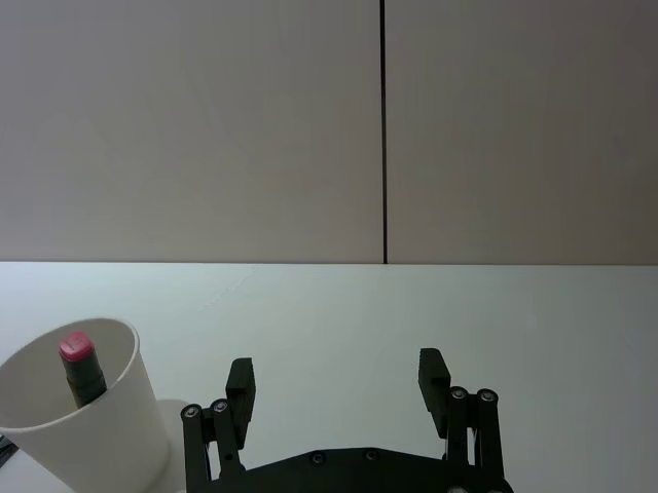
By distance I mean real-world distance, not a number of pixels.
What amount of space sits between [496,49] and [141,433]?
1.385 ft

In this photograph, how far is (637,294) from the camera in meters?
0.42

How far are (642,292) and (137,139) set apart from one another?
0.57 m

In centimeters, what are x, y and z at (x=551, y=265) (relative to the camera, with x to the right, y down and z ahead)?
(26.7, 2.2, 47.8)

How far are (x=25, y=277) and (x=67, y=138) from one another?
211 mm

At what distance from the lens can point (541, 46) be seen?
35.2cm

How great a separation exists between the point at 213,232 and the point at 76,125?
0.20 meters

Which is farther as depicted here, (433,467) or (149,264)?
(149,264)

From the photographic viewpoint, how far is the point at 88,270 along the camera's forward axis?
0.54 meters

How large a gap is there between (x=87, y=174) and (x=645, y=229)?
2.133 ft

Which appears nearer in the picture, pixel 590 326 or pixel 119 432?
pixel 119 432

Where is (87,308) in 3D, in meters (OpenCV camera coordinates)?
(-0.286, 0.074, 0.482)

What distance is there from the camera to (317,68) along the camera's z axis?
388 mm

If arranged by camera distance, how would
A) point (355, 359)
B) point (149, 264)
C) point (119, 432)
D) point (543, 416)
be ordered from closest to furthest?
point (119, 432), point (543, 416), point (355, 359), point (149, 264)

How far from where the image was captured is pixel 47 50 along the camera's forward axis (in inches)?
16.20

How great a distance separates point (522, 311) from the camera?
0.41m

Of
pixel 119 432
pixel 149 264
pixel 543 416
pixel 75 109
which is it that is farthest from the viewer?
pixel 149 264

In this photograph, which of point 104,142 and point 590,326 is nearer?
point 590,326

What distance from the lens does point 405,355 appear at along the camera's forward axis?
385mm

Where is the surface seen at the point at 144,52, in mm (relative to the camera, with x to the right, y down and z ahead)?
(-182, -194, 401)

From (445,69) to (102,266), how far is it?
19.30 inches

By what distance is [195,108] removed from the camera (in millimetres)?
428

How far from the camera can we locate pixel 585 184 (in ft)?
1.37
